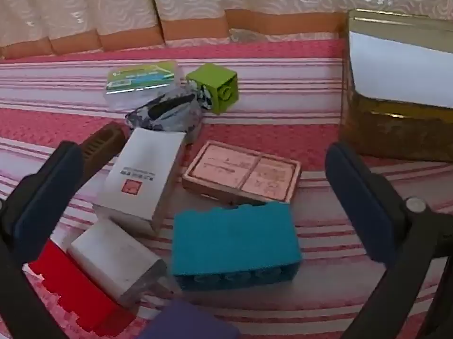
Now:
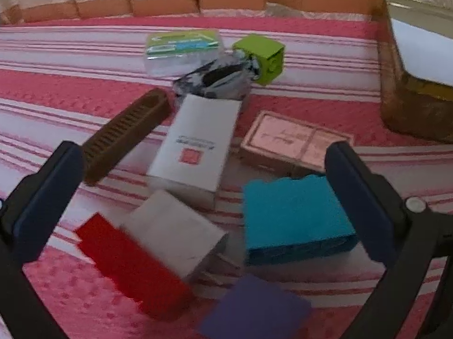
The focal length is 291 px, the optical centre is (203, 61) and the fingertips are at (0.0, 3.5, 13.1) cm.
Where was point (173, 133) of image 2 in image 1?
[118, 165]
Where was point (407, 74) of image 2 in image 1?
[357, 94]
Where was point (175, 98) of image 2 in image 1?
[129, 131]
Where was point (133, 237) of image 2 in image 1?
[77, 260]
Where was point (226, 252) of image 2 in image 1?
[164, 277]
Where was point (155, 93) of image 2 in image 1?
[111, 126]
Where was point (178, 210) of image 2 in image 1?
[118, 236]
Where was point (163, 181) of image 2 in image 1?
[106, 210]
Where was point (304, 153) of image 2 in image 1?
[245, 182]
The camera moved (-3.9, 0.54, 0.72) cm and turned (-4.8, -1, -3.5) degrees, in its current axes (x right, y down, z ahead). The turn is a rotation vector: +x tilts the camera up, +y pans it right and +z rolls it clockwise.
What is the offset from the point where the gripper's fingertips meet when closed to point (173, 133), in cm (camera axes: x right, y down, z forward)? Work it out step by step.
Match in image 1: (118, 165)
Lens distortion: too large to triangulate
Depth ≈ 18.3 cm
Right of the camera ≈ -2.0 cm
Down from the camera ≈ 4.7 cm
Offset = (right, down, depth) − fingertips = (-2.0, 4.7, 18.3) − (0.0, 3.5, 13.1) = (-2.0, 1.2, 5.2) cm
Would the fingertips close on that exact spot? no
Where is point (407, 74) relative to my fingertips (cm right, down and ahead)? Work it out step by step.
Match in image 1: (357, 94)
Lens distortion: too large to triangulate
Depth ≈ 17.5 cm
Right of the camera ≈ 14.9 cm
Down from the camera ≈ 1.0 cm
Offset = (right, down, depth) − fingertips = (14.9, 1.0, 17.5) − (0.0, 3.5, 13.1) = (14.9, -2.5, 4.4) cm
Would the fingertips close on that exact spot? no
